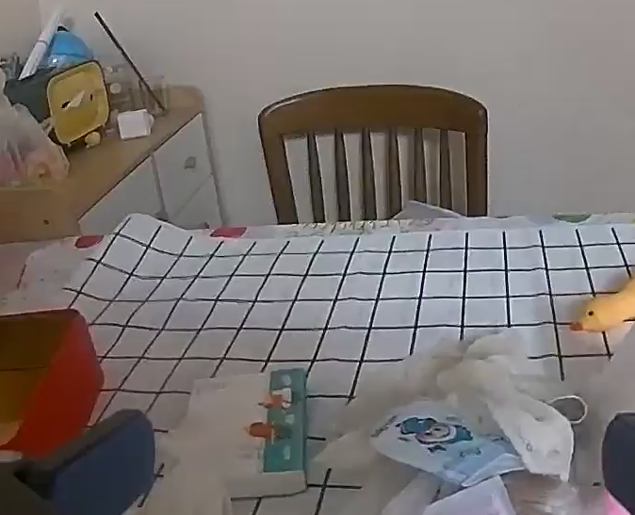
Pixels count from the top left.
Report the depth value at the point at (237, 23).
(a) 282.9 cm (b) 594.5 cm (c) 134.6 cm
(c) 134.6 cm
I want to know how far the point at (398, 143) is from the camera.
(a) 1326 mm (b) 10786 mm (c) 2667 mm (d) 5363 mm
(a) 1326 mm
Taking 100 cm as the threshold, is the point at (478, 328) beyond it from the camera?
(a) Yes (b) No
(b) No
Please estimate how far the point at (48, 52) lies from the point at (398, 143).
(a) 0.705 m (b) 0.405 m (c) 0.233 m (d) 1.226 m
(a) 0.705 m
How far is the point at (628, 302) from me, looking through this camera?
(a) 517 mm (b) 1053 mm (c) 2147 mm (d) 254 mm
(a) 517 mm
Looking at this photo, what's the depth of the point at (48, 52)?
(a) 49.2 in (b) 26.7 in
(a) 49.2 in
